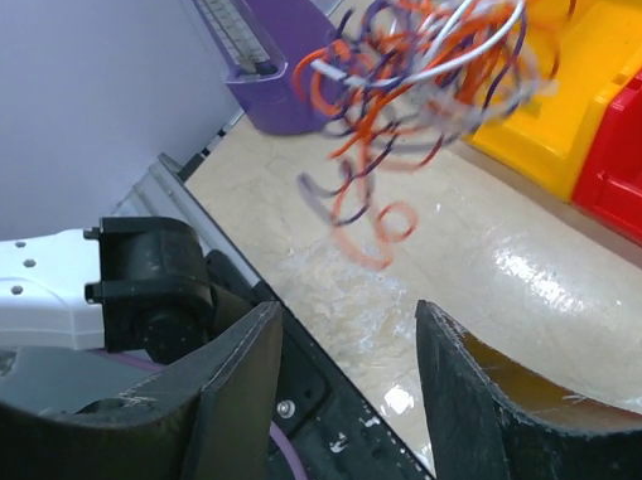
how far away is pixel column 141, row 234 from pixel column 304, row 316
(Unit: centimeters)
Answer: 14.6cm
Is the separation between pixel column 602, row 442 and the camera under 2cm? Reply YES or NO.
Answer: NO
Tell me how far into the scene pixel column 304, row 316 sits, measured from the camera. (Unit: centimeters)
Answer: 41.0cm
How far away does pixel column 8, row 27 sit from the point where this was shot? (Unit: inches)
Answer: 18.7in
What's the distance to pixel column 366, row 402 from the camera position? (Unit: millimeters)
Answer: 347mm
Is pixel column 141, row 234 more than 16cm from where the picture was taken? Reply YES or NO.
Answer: YES
